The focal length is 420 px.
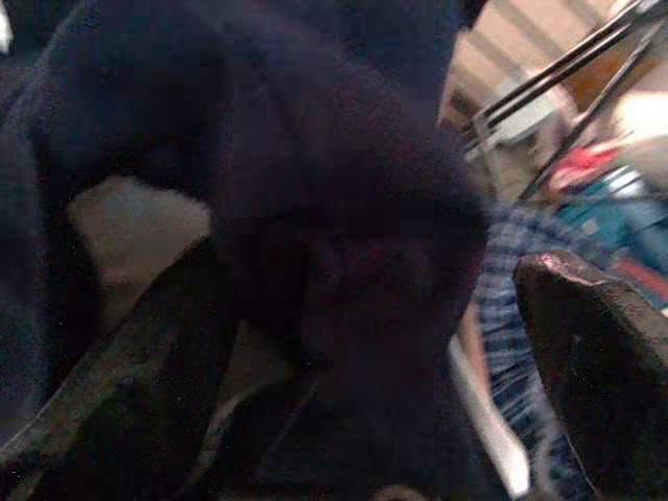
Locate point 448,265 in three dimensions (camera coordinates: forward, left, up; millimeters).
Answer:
(83, -22, -4)

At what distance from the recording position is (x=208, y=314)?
7.6cm

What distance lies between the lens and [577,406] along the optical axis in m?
0.075

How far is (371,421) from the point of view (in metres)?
0.090

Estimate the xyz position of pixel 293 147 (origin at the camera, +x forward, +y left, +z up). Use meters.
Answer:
(0.067, 0.007, 0.015)

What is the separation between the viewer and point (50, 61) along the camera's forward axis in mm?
70

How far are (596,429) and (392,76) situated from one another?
0.073m

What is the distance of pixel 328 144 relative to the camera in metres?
0.068

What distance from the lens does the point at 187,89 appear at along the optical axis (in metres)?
0.068

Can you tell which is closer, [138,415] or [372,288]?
[138,415]

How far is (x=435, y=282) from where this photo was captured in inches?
3.27

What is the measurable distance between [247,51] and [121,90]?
23 millimetres

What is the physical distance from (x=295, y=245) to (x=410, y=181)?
0.91 inches

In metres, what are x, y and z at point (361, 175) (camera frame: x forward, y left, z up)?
(0.072, -0.004, 0.011)

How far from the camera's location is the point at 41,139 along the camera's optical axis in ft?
0.240

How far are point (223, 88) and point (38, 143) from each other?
0.036 metres

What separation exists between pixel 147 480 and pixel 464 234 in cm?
6.7

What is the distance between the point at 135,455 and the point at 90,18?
6.7 cm

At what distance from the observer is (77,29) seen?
6.8 cm
